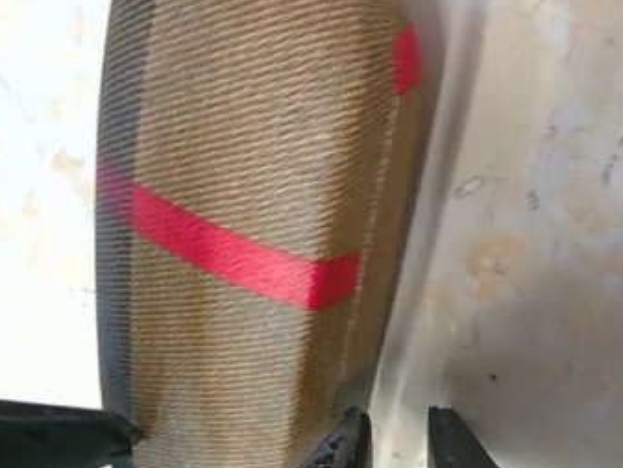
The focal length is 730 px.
[request] how far away is the spot at x=250, y=152 from the camera in this shot
[reply] 12.0 cm
[request] Which would the camera see as farther away: the spot at x=390, y=287 or the spot at x=374, y=13?
[reply] The spot at x=390, y=287
[request] Can you tell me which is farther away, the spot at x=109, y=454 or the spot at x=479, y=135?
[reply] The spot at x=109, y=454
[request] What's the camera's distance to the spot at x=592, y=189?
[reply] 11.3 cm
[request] Straight-line distance, the spot at x=479, y=135 to the spot at x=109, y=454?
[reply] 9.9 cm
